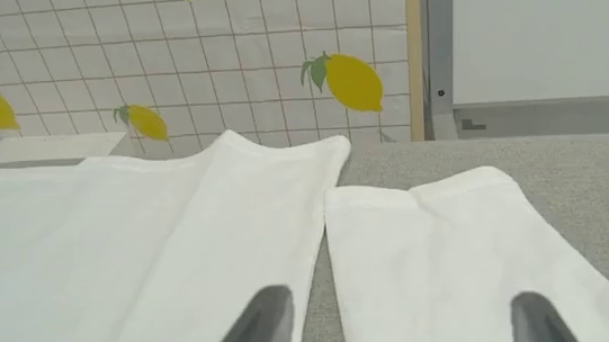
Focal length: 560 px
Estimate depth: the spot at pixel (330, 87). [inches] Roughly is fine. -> It's roughly 34 inches from the lens.
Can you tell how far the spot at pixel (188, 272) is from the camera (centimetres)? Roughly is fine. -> It's 25 centimetres away.
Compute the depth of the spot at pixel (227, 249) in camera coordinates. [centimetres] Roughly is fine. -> 27 centimetres.
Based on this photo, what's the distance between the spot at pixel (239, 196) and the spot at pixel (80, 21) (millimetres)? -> About 663 millimetres, straight-line.
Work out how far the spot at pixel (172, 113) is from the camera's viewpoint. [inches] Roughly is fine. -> Depth: 36 inches.
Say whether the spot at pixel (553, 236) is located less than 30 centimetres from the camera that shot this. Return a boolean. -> True
